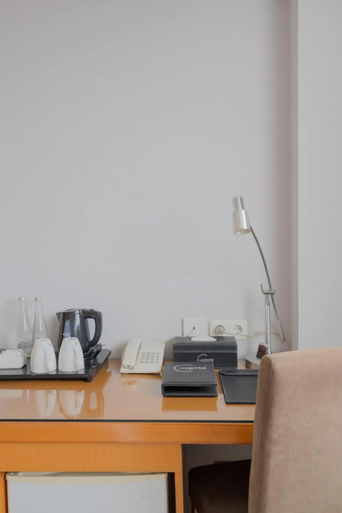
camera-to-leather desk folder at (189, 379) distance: 6 feet
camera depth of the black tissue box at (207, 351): 7 feet
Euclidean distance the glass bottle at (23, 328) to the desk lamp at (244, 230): 3 feet
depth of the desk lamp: 7 feet
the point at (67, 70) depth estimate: 8 feet
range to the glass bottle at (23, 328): 8 feet
